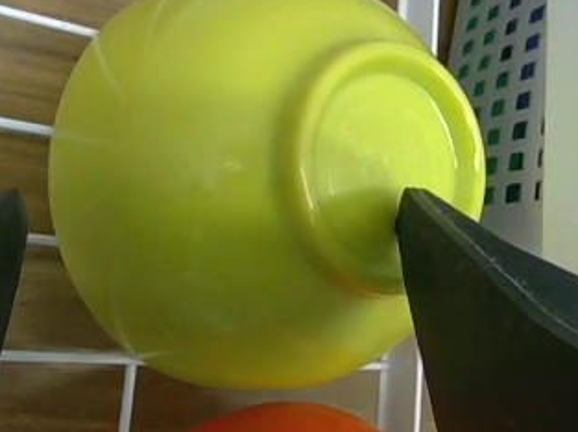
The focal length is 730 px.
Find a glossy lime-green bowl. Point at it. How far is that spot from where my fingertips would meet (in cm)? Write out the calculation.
Where the fingertips would meet: at (208, 208), depth ~ 14.9 cm
Glossy lime-green bowl: at (252, 117), depth ~ 13.9 cm
Forward = object depth - fingertip depth = 13.9 - 14.9 = -1.0 cm
Right of the fingertips ~ 0.9 cm
Down from the fingertips ~ -1.9 cm
Distance = sqrt(forward**2 + right**2 + down**2) = sqrt((-1.0)**2 + 0.9**2 + (-1.9)**2) = 2.3 cm
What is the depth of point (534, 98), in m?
0.233
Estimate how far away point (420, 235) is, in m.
0.131
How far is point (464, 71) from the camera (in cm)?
28.0
